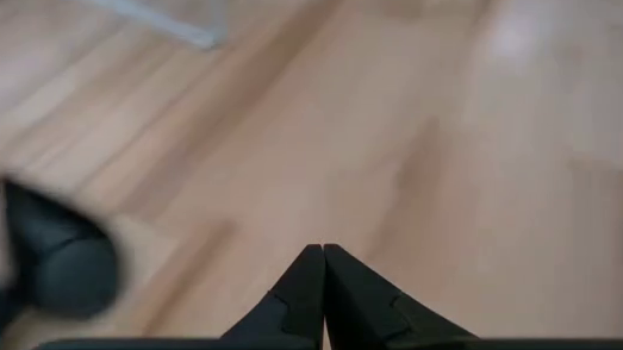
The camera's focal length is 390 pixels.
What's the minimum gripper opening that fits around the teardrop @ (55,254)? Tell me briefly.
About 0.060 metres, judging by the image.
